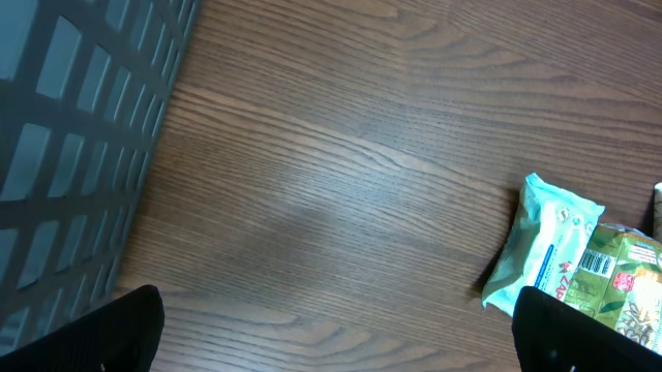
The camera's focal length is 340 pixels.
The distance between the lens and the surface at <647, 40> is 12.9 in.
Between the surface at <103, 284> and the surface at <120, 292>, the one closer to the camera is the surface at <103, 284>.
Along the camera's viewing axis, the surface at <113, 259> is 9.0 in out.
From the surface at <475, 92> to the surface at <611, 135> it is 5.8 in.
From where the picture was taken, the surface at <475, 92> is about 12.1 in away.
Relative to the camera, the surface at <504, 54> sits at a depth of 12.2 in.
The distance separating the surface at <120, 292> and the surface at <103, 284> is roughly 2.1 in.
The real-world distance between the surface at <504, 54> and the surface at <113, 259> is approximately 14.4 in.
